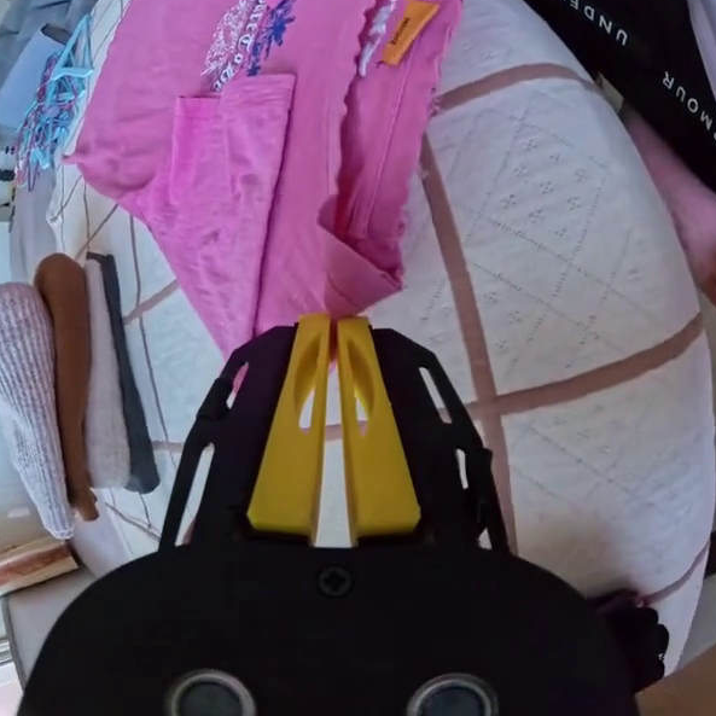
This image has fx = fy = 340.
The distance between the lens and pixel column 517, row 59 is 16.3 cm.
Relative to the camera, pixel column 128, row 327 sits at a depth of 44.0 cm.
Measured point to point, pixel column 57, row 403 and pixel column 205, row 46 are 49.9 cm apart.
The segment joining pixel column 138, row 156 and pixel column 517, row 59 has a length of 48.6 cm.
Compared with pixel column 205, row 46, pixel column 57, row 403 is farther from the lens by 7.6 cm.
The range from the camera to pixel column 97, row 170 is 43.4 cm.
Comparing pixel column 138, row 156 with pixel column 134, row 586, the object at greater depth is pixel column 138, row 156.
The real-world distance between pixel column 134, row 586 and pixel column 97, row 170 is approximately 68.9 cm.
